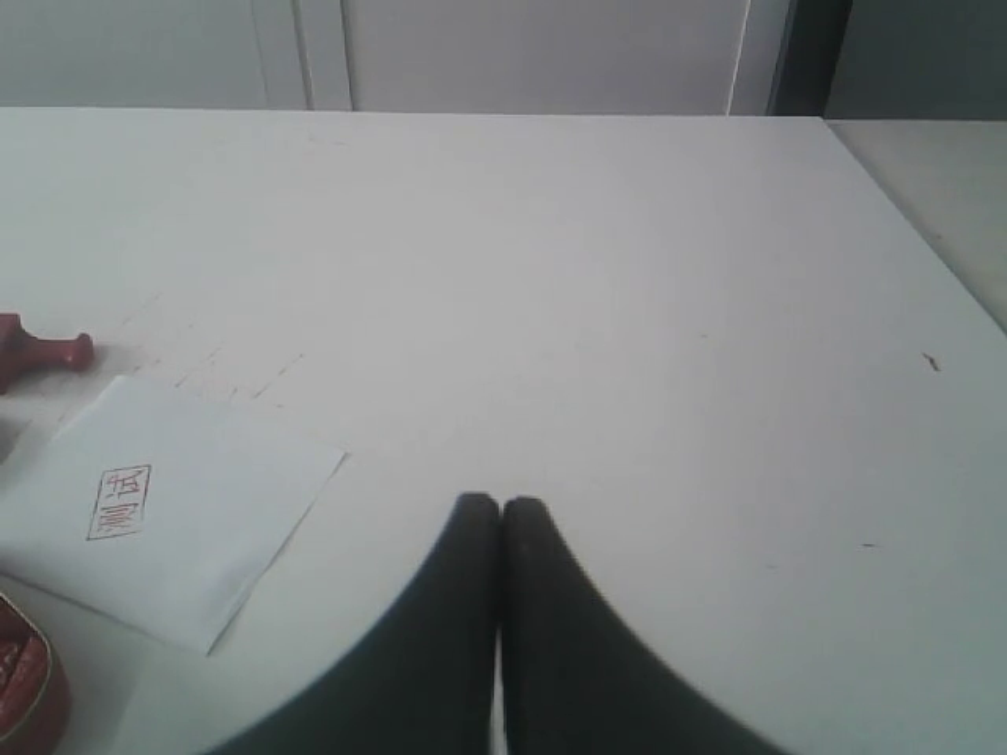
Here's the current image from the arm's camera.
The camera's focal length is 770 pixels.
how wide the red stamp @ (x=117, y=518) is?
2.2 cm
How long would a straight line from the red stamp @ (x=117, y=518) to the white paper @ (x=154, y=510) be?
1.5 cm
